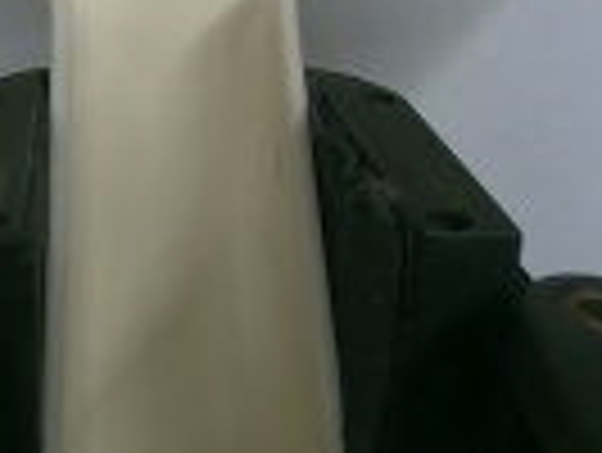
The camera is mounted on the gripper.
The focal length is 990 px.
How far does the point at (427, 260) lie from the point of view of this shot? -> 7.4 centimeters
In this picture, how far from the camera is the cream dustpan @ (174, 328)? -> 9.4 centimeters
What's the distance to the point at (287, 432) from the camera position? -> 9.1 centimeters
